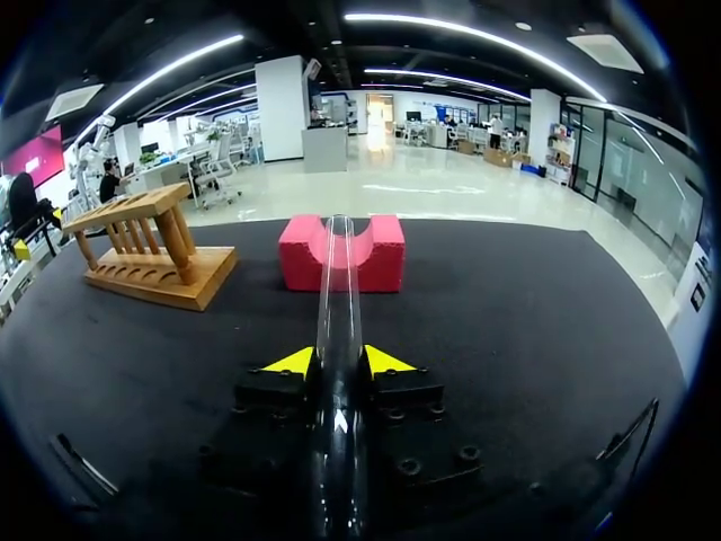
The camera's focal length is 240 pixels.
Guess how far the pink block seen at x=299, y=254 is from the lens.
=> 0.15 metres
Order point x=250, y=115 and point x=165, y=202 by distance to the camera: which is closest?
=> Point x=165, y=202
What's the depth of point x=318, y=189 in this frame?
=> 2.95 metres
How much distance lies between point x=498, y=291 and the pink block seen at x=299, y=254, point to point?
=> 0.15 metres
